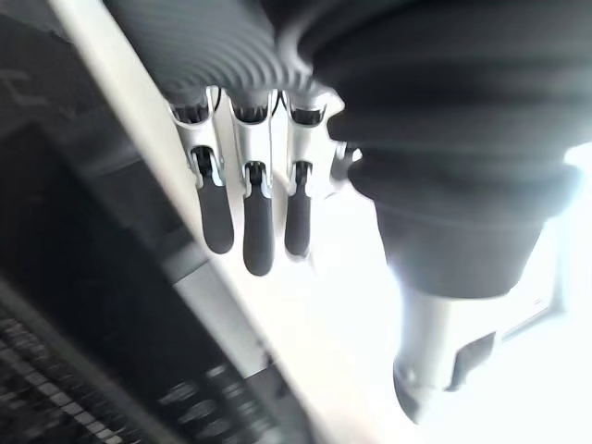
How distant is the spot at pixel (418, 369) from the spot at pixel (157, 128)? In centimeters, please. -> Looks like 14.6 cm.
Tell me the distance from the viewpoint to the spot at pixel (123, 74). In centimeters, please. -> 12.7 cm from the camera.
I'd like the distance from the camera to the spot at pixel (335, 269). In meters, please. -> The depth is 0.187 m.
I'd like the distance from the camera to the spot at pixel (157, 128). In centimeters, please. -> 13.7 cm from the camera.
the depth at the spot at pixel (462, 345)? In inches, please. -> I'd estimate 3.3 in.
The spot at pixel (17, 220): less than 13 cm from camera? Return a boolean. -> false
